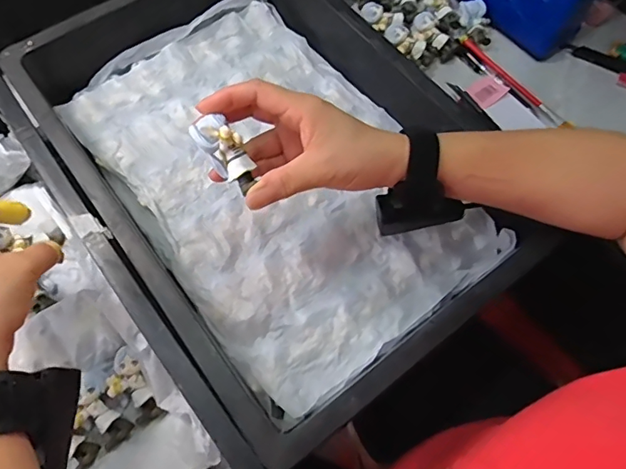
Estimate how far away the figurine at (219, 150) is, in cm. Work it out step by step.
Opposite edges: (201, 116), (252, 186)
Actual span ≈ 6.0 cm
Span in pixels = sqrt((252 - 201)^2 + (186 - 116)^2) = 87 px
Focal length ≈ 480 px
Distance = focal length * actual span / span in pixels = 480 * 6.0 / 87 = 33.1 cm
